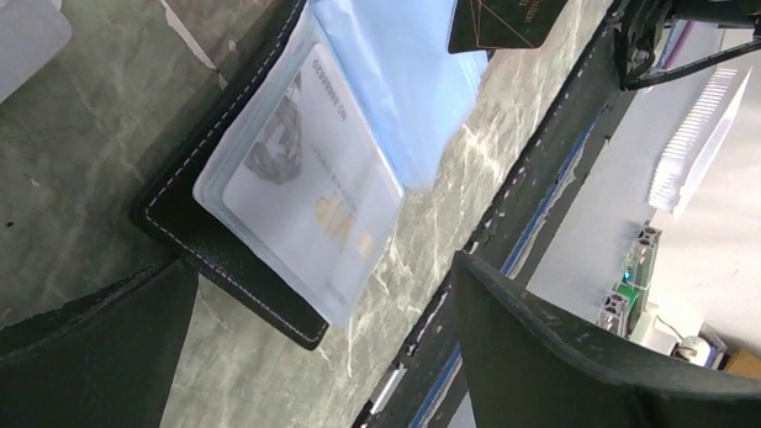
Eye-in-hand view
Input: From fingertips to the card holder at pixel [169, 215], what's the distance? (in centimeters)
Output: Approx. 4.3 centimeters
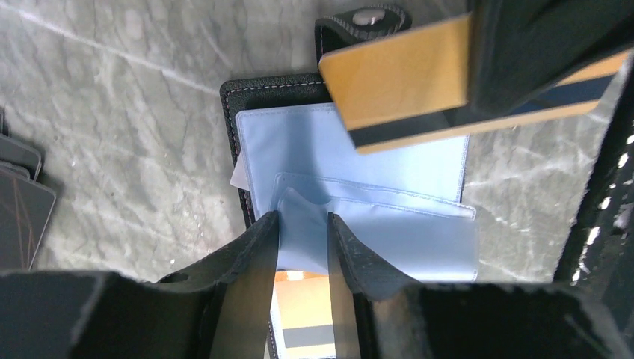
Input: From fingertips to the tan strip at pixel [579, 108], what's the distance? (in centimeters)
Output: Approx. 11.3 centimeters
